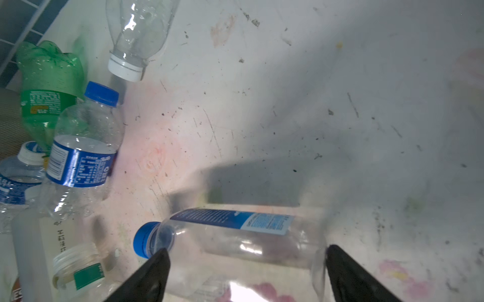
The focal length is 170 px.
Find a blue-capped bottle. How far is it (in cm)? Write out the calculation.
Position in the image: (89, 128)
Edges: (60, 219), (104, 86)
Size in pixels = √((104 − 60)² + (219 − 86)²) = 140 px
True size ≈ 15.6 cm
Distance = focal length × true size ÷ size in pixels = 170 × 15.6 ÷ 140 = 18.9 cm
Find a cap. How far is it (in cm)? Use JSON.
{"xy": [128, 71], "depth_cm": 19.1}
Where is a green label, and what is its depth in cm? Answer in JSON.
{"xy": [89, 274], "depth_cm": 20.9}
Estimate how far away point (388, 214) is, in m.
0.115
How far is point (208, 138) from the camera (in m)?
0.174
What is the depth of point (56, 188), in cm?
19.2
